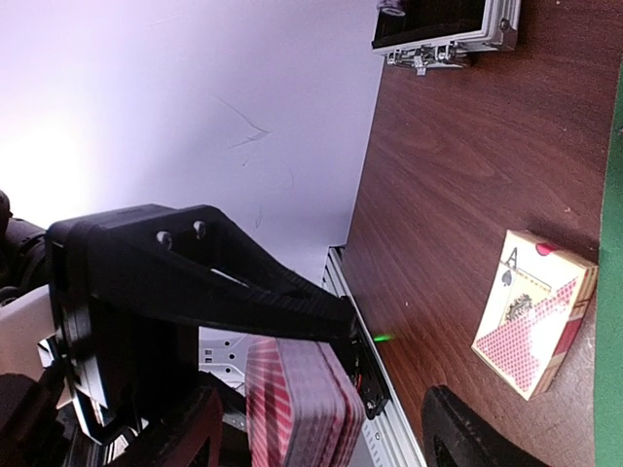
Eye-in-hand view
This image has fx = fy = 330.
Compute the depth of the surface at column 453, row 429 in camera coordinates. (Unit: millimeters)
66 mm

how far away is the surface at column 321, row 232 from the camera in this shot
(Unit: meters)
0.596 m

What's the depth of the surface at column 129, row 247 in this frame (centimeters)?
8.2 cm

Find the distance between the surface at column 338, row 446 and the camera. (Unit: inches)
2.6 in

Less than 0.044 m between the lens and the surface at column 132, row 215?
nope

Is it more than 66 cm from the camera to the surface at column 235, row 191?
nope

